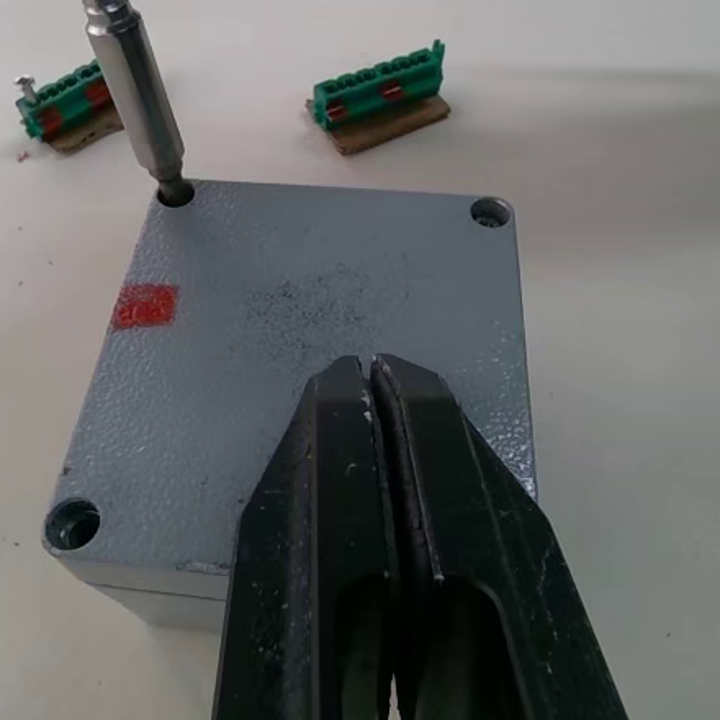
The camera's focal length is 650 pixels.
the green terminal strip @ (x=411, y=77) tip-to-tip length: 1.7 in
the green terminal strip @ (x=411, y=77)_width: 0.5 in
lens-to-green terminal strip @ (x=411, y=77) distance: 7.7 in
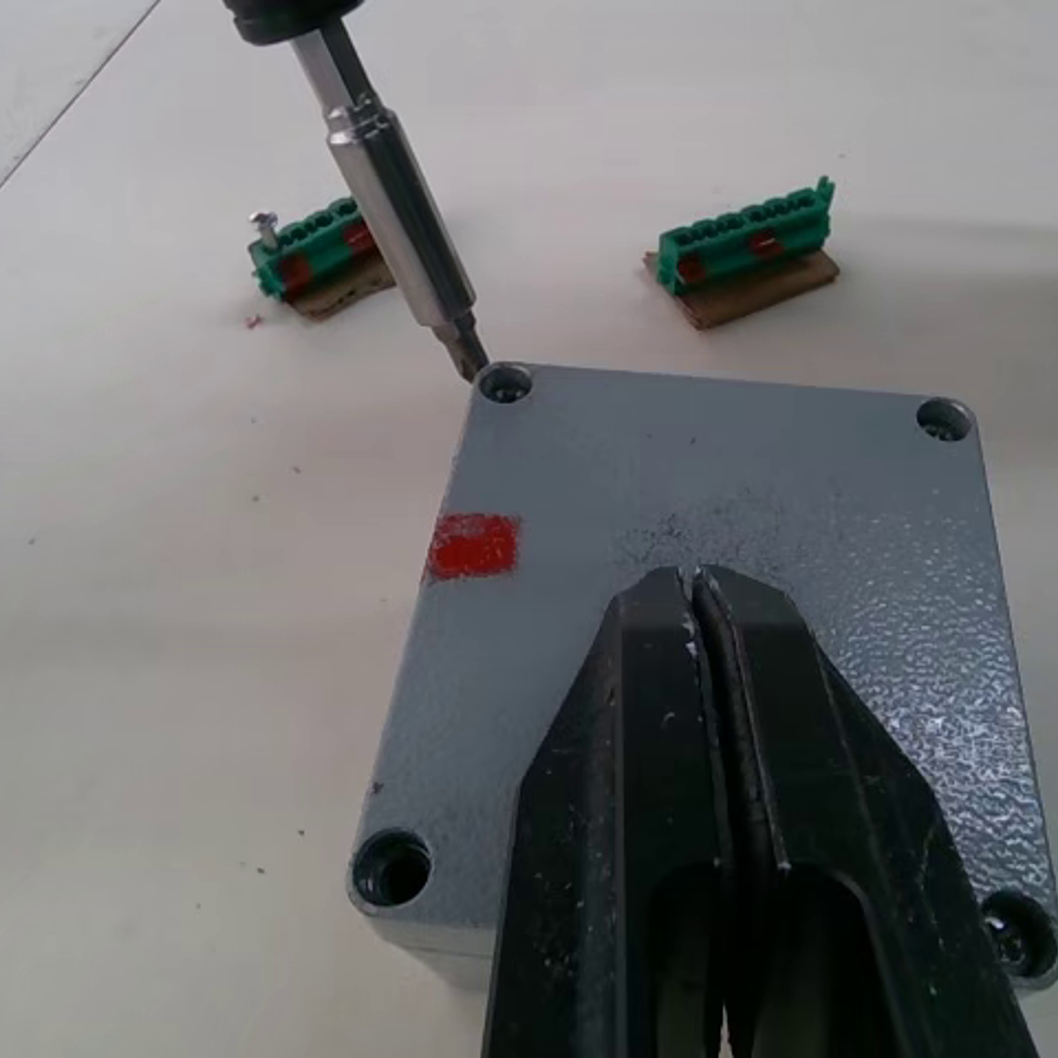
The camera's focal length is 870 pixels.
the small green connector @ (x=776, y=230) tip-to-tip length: 1.6 in
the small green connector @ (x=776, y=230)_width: 0.5 in
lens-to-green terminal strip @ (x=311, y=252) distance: 7.4 in
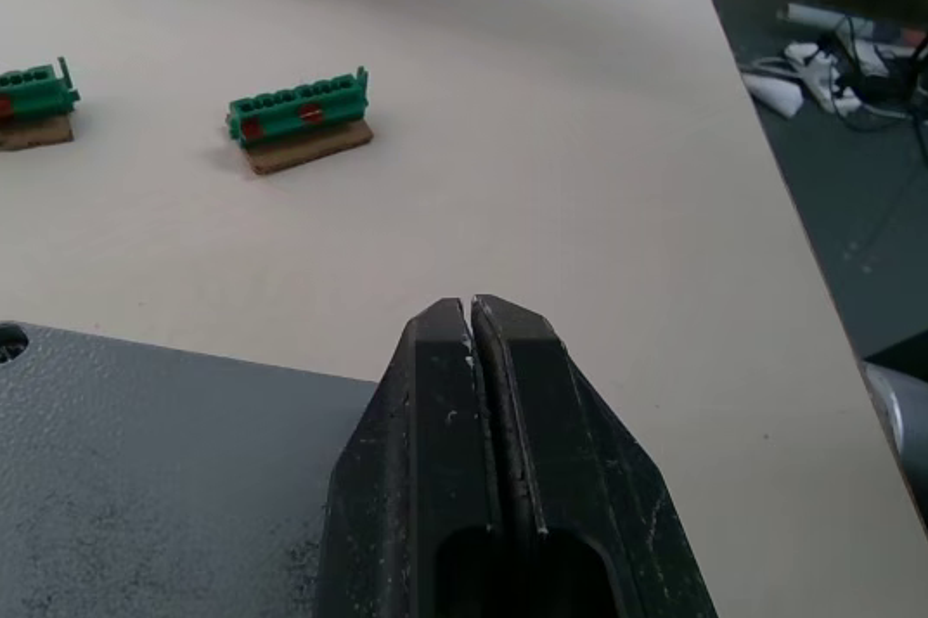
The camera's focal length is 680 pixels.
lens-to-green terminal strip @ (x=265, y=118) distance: 7.6 in
